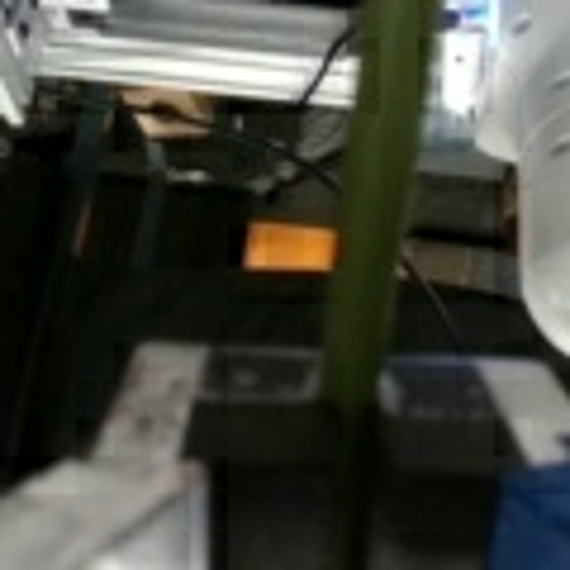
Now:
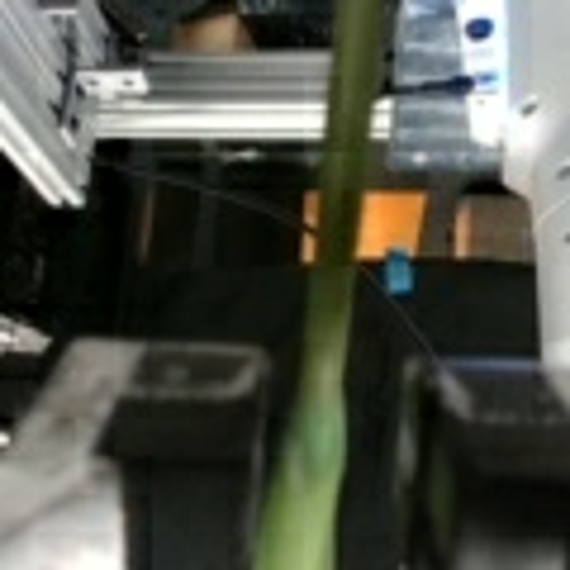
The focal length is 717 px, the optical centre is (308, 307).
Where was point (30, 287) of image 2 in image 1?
out of view
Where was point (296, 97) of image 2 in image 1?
[266, 49]
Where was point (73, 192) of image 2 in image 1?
[15, 110]
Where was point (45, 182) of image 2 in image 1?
out of view
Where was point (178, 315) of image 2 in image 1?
[110, 312]
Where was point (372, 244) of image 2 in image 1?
hidden
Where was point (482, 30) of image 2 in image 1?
out of view
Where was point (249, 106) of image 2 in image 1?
[215, 54]
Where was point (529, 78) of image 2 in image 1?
out of view
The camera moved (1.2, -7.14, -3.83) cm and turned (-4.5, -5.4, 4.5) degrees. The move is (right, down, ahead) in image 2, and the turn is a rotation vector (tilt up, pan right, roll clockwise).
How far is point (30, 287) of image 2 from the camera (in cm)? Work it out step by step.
Same point in image 1: out of view, so can't triangulate
Depth by eye ≈ 205.5 cm
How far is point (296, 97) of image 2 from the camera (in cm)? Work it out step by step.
Same point in image 1: (266, 49)
Lens distortion: small
Without the rotation = (266, 49) rotated by (4.5, 5.4, -4.5) degrees = (310, -14)
Parallax in y = -14 - 97 = -111 px
Pixels from centre = -14 - 307 = -321 px
Depth = (focal length * move down - pixels from centre * move ahead) / parallax = (717 * (-7.14) - (-321) * (-3.83)) / (-111) = (-5119.38 - 1229.43) / (-111) = -6348.81 / (-111) = 57.2 cm
